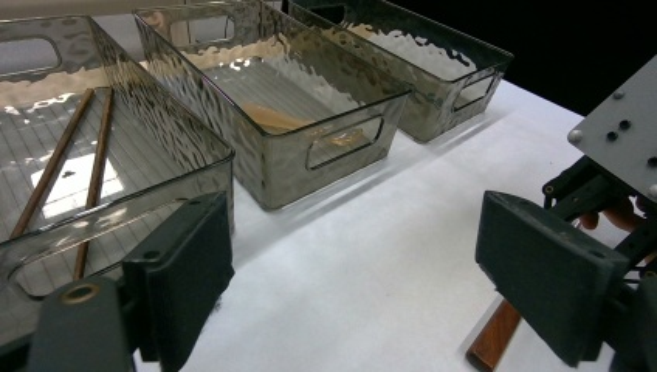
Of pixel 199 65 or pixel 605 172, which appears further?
pixel 199 65

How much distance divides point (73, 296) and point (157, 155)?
262mm

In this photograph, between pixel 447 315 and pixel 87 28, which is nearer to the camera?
pixel 447 315

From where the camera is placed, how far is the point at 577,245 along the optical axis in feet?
0.212

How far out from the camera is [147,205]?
17.6 centimetres

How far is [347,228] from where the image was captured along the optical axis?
0.274 meters

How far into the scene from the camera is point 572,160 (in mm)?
395

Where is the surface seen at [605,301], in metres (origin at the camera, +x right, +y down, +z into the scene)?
(0.051, 0.021, 0.062)

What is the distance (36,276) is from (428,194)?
30.0cm

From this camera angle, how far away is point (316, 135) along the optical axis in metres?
0.246

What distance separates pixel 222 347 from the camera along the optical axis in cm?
19.5

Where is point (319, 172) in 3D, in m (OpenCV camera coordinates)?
(-0.007, -0.011, 0.282)

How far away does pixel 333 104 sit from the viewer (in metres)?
0.388

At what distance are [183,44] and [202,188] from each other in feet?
0.929

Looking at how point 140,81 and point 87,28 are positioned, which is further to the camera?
point 87,28

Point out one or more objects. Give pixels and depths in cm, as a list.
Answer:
- brown chopsticks [95, 177]: 26.3 cm

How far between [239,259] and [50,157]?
19.1 cm

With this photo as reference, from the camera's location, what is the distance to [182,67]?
292 millimetres
